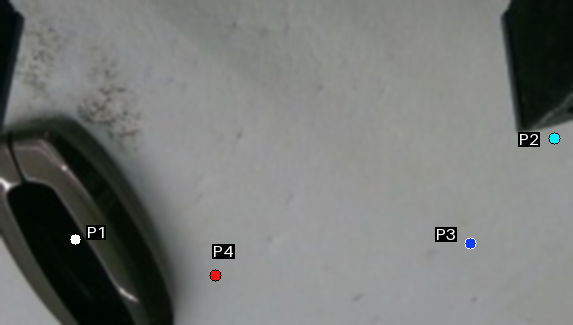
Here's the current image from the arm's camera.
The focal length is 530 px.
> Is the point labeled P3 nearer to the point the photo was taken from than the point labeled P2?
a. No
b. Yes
a. No
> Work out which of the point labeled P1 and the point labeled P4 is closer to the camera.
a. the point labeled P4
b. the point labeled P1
b. the point labeled P1
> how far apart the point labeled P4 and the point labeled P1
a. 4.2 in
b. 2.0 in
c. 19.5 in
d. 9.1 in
b. 2.0 in
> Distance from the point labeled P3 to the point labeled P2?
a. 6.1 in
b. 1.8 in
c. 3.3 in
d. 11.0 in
b. 1.8 in
